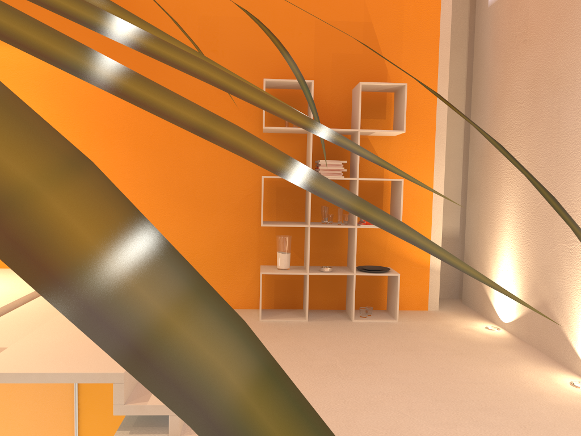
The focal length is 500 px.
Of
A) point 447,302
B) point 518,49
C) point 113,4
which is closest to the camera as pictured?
point 113,4

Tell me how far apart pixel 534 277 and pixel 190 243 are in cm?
283

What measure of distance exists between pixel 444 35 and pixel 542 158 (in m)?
1.57

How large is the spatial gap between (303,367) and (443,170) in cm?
238

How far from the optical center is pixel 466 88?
5.07 metres

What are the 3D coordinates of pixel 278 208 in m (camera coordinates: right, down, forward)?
(-0.11, -0.08, 4.56)

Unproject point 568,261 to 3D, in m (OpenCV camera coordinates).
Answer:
(1.82, 0.28, 3.29)

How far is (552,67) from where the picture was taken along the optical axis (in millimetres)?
3518

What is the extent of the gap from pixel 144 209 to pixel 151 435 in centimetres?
252

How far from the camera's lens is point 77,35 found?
435cm

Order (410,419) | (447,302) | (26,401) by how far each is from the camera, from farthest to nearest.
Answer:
(447,302), (26,401), (410,419)

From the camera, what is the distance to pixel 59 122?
4398 millimetres

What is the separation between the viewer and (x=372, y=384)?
9.70 ft

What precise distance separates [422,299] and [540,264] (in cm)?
129

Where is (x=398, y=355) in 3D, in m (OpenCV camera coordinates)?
(0.74, 0.94, 3.47)

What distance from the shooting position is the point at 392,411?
2.61m

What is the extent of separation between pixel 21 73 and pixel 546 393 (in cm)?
465

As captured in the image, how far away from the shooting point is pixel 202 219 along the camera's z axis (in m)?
4.53

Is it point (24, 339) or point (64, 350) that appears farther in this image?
point (24, 339)

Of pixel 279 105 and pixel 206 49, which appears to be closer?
pixel 279 105

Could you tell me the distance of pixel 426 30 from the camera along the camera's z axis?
4512mm

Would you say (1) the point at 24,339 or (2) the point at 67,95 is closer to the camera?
(1) the point at 24,339

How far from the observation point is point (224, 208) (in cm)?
453
